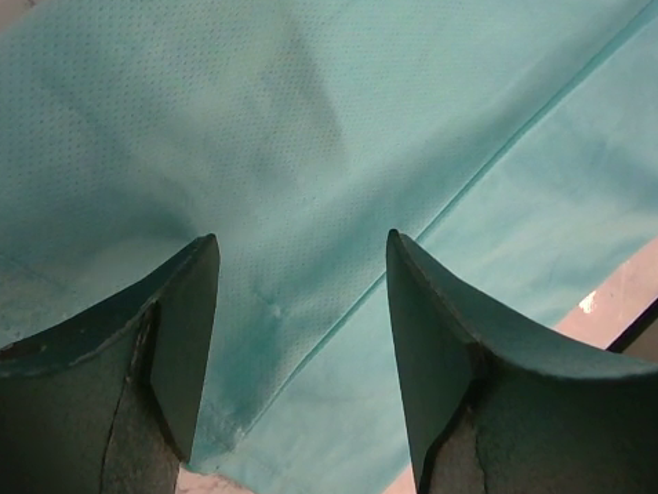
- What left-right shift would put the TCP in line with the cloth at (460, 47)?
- right: 5.3 centimeters
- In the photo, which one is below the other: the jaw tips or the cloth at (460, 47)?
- the jaw tips
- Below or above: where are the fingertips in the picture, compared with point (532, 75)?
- below
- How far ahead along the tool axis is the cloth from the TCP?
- 6.5 centimeters
